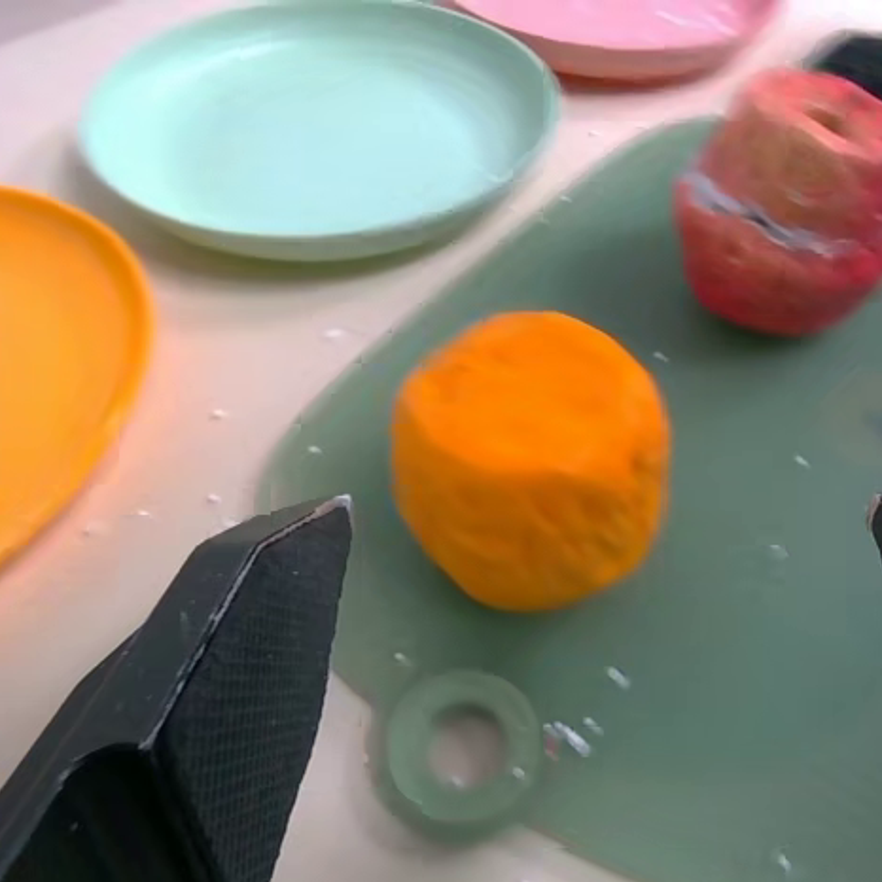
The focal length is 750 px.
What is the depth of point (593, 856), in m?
0.156
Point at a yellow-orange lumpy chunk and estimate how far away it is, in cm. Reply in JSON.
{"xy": [532, 426], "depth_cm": 15.7}
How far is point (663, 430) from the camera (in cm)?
17.2
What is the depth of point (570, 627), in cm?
18.6
